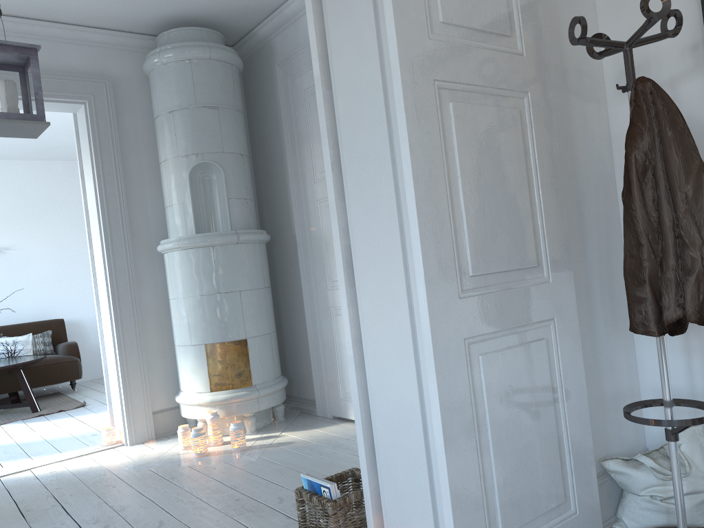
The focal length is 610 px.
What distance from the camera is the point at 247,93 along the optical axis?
479cm

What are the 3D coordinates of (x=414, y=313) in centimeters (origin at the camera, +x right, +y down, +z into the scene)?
(17, 11, 169)

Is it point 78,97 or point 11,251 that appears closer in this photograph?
point 78,97

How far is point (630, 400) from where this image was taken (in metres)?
2.31

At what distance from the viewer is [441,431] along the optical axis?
5.29 ft

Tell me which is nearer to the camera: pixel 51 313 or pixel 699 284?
pixel 699 284

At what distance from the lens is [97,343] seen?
7.83m

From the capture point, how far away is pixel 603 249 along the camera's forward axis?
2271mm

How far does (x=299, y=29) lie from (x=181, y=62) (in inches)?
32.3

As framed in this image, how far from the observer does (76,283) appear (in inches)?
304

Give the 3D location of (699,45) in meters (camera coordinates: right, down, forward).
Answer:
(1.18, -0.78, 2.07)

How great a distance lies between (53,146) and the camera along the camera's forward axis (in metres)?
7.01

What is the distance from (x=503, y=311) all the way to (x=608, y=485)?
0.87 meters

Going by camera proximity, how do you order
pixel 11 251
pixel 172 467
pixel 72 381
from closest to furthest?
pixel 172 467
pixel 72 381
pixel 11 251

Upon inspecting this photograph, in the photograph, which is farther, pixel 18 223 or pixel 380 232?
pixel 18 223

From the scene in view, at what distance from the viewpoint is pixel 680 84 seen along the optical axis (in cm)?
213

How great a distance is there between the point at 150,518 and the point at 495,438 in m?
1.76

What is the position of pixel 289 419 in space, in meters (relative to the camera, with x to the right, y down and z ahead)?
(-0.44, 1.02, 4.28)

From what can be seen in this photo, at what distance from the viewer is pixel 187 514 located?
272 centimetres

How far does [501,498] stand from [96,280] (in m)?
3.48

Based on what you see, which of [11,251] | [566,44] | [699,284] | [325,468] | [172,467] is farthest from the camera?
[11,251]

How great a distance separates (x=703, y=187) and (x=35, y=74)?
7.85 feet

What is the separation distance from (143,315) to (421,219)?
3138 millimetres
